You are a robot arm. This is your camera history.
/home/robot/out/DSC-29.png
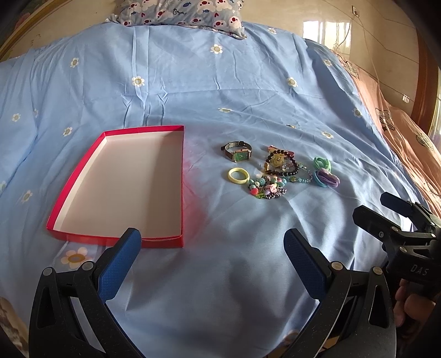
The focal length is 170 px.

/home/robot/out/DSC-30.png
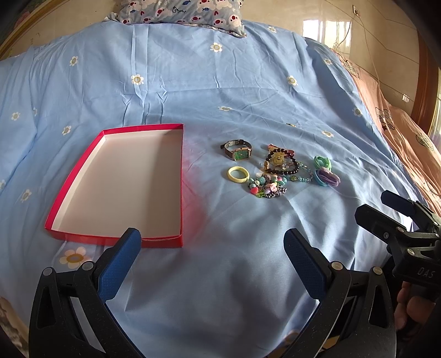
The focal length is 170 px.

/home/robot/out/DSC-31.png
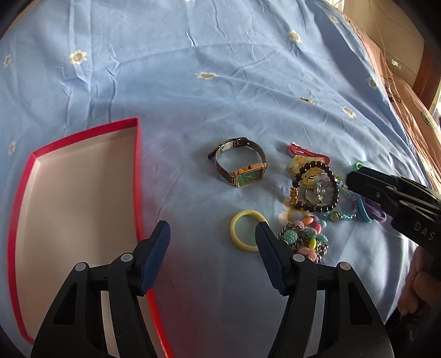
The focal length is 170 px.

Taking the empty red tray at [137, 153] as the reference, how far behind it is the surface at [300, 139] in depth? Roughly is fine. 4 centimetres
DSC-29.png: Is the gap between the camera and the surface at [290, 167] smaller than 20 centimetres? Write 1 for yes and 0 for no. 0
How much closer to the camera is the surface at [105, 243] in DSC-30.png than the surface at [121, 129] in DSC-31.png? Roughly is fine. 3 centimetres
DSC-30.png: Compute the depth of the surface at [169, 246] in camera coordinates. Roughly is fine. 18 centimetres
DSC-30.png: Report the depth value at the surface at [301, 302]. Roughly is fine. 12 centimetres
